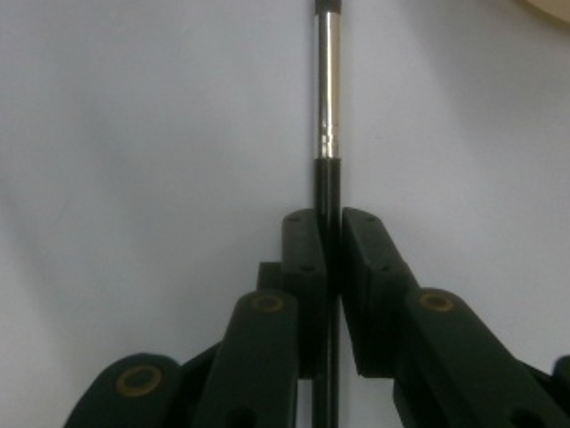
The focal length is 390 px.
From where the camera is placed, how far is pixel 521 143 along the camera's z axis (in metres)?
0.113

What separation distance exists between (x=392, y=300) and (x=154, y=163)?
8.1 centimetres

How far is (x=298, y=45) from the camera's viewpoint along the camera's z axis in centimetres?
11.6

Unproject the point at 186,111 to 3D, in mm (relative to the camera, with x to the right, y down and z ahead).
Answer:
(-30, -31, 116)

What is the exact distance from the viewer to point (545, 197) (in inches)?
4.42

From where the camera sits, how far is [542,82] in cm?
11.3

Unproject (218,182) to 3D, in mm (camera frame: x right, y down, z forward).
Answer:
(-20, -9, 115)

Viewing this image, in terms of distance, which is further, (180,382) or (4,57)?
(4,57)

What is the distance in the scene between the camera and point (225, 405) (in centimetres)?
4.6

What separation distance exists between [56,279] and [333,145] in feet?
0.300

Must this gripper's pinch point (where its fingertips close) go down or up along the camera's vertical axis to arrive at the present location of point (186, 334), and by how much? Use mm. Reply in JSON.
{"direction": "down", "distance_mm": 29}

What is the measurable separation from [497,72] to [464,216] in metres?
0.045

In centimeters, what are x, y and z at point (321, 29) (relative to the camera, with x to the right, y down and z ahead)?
(1.1, -5.5, 11.5)

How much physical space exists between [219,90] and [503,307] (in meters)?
0.105

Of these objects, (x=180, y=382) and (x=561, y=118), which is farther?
(x=561, y=118)

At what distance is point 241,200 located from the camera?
11.5 centimetres

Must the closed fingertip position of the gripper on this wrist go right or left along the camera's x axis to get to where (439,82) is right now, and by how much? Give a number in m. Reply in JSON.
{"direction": "right", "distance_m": 0.035}

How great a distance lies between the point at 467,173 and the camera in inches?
4.46

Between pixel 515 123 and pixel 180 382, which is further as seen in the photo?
pixel 515 123

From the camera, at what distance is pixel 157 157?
0.381ft

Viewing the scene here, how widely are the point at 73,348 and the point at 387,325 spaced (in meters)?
0.094

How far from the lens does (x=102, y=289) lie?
0.378 ft

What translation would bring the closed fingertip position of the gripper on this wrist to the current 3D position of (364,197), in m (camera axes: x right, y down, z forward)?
(0.012, -0.011, 0.001)

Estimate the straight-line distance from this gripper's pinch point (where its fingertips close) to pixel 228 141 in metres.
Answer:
0.039
